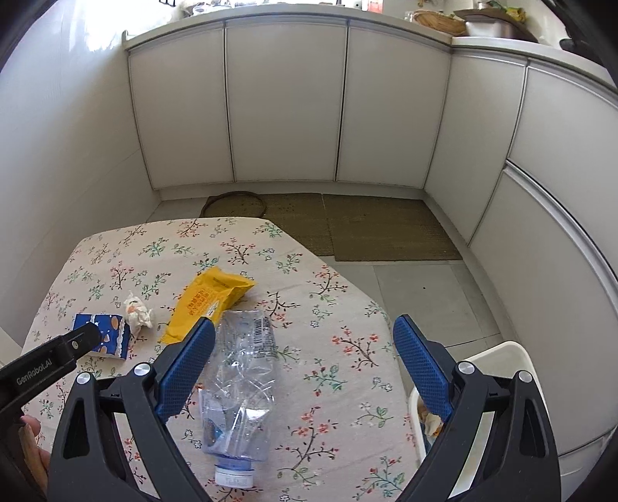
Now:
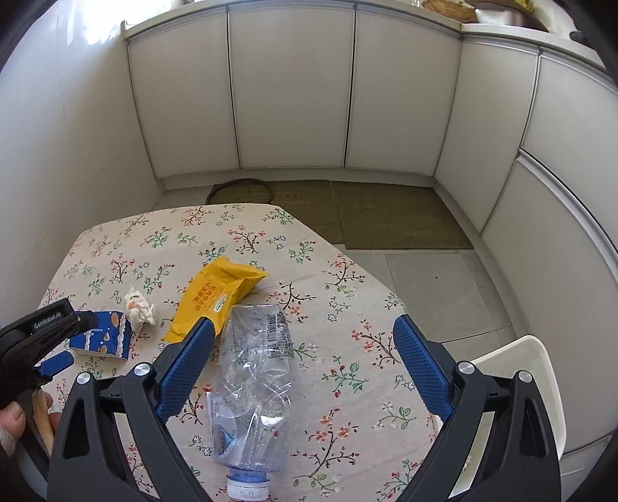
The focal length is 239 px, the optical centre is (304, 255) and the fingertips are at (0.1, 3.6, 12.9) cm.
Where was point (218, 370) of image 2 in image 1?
[210, 369]
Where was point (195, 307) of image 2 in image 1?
[189, 312]
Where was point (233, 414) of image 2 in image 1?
[221, 408]
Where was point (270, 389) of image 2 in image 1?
[255, 386]
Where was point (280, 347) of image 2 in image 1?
[265, 348]
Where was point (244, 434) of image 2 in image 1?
[231, 426]
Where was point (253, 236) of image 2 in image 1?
[243, 248]
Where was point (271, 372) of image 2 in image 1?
[256, 370]
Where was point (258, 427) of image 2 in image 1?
[243, 419]
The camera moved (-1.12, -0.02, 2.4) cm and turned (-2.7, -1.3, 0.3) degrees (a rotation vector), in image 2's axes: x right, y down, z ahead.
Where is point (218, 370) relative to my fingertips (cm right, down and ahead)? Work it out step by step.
Same point in image 1: (210, 369)
Lens distortion: too large to triangulate
Depth ≈ 18.8 cm
Right of the camera ≈ -7.8 cm
Down from the camera ≈ 10.4 cm
Offset = (right, down, depth) − fingertips = (-7.8, 10.4, 18.8) − (0.1, 3.6, 12.9) = (-7.9, 6.8, 5.9) cm
Would closing now pinch that exact spot? no
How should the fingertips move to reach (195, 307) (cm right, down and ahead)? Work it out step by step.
Same point in image 1: (189, 312)
Lens distortion: too large to triangulate
Depth ≈ 23.4 cm
Right of the camera ≈ -11.7 cm
Down from the camera ≈ 5.6 cm
Offset = (right, down, depth) − fingertips = (-11.7, 5.6, 23.4) − (0.1, 3.6, 12.9) = (-11.8, 2.0, 10.5) cm
Would closing now pinch that exact spot? no
